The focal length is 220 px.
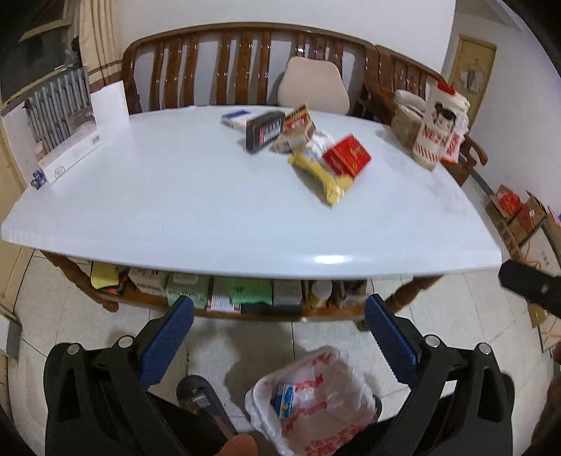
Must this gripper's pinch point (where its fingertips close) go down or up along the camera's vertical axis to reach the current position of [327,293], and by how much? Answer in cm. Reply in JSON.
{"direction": "down", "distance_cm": 9.8}

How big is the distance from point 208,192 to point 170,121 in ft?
1.036

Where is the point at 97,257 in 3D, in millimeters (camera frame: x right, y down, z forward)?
(-211, 25, 183)

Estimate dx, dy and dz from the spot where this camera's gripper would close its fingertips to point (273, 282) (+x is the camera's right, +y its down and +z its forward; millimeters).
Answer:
(-13, 75, 367)

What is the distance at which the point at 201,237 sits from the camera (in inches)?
8.36

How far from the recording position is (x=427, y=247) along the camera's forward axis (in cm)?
23.3

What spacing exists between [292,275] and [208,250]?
0.086m

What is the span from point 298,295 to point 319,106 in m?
1.025

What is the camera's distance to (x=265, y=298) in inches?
18.99

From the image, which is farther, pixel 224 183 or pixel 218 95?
pixel 218 95

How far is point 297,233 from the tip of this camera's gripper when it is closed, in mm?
105

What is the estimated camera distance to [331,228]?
0.236 meters

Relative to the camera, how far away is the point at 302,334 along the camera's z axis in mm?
647

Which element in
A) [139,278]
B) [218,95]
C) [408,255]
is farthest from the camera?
[218,95]

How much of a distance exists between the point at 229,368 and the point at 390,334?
0.628 meters

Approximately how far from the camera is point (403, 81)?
1.038m

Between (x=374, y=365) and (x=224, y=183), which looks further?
(x=374, y=365)

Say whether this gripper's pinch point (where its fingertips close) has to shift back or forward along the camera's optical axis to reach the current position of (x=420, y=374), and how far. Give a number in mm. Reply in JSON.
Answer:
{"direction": "back", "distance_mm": 79}

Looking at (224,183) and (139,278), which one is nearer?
(224,183)

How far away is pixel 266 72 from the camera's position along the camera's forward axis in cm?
101.8

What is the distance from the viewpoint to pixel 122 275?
1.496 feet

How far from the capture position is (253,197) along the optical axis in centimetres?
25.6

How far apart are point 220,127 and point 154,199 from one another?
22.8cm

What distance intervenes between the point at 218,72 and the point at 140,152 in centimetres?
110.1

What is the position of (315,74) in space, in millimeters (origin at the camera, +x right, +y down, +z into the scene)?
(209, -924, 962)

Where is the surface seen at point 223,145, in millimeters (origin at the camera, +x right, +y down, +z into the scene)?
(-95, -154, 335)

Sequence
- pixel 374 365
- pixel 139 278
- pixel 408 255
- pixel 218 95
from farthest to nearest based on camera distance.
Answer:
pixel 218 95, pixel 374 365, pixel 139 278, pixel 408 255
